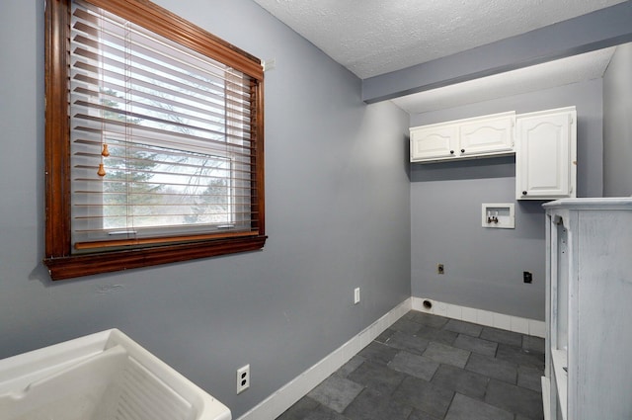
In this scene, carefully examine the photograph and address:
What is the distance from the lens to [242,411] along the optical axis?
1.65 meters

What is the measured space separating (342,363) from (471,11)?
2.60m

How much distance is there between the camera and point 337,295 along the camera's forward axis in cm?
243

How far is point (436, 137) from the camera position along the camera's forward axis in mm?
3324

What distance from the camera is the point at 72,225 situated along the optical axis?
105cm

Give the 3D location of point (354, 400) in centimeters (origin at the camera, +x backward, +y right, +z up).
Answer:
(-201, 25, -127)

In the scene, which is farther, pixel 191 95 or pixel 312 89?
pixel 312 89

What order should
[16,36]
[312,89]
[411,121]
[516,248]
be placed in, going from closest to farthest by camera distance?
[16,36] < [312,89] < [516,248] < [411,121]

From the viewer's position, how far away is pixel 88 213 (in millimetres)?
1099

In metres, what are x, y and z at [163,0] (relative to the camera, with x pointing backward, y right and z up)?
(-1.29, -0.66, 0.90)

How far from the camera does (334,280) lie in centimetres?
239

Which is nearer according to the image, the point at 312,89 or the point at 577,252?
the point at 577,252

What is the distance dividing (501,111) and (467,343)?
239 centimetres

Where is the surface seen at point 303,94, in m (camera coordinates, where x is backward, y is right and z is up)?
(-2.07, -0.08, 0.79)

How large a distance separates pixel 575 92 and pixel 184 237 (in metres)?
3.63

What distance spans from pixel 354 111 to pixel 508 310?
261 centimetres

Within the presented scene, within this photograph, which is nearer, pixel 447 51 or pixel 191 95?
pixel 191 95

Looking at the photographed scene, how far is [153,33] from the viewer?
4.10 feet

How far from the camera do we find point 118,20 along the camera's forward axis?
1.15m

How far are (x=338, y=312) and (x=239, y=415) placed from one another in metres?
1.04

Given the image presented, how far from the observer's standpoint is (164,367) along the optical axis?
2.61 ft

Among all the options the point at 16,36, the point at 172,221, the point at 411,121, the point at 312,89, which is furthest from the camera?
the point at 411,121

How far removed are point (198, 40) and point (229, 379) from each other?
1697 mm
